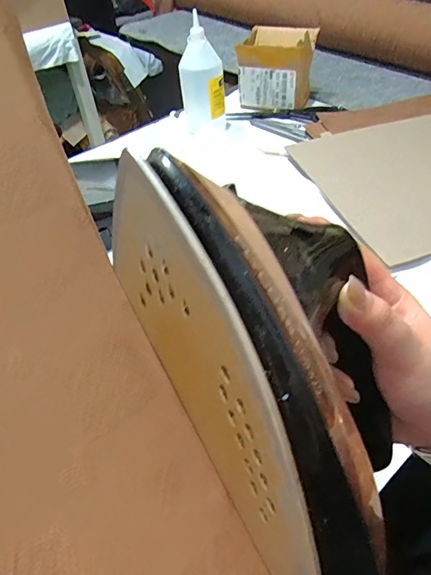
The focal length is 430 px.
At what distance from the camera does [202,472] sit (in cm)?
18.0

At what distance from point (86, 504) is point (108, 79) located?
6.683 feet

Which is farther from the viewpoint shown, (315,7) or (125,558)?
(315,7)

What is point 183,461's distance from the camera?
177 mm

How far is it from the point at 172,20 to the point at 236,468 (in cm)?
145.1

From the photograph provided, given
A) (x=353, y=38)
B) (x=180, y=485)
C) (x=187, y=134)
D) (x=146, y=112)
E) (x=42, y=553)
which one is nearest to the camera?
(x=42, y=553)

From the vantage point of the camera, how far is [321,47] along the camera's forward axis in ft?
3.588

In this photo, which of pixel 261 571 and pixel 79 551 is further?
pixel 261 571

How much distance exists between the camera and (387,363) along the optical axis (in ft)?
0.783

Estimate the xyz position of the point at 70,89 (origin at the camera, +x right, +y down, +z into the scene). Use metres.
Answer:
(-0.582, -0.791, 1.719)

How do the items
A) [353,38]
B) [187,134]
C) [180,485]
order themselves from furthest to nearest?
[353,38], [187,134], [180,485]

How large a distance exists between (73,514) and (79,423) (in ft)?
0.099

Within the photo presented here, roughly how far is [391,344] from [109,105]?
198.8 cm

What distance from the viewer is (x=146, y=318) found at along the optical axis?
0.617 feet

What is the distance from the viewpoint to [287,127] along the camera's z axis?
2.664 ft

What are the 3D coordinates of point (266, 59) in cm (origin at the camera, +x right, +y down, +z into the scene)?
(9.7, -43.3, 81.4)

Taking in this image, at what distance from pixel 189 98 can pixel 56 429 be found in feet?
2.485

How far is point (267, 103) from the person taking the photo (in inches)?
34.23

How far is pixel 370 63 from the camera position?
1011 millimetres

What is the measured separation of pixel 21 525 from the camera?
0.142 meters

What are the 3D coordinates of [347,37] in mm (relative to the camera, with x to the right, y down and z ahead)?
(307, -582, 1001)

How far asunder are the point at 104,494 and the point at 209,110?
787 mm

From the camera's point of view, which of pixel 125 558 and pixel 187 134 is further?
pixel 187 134
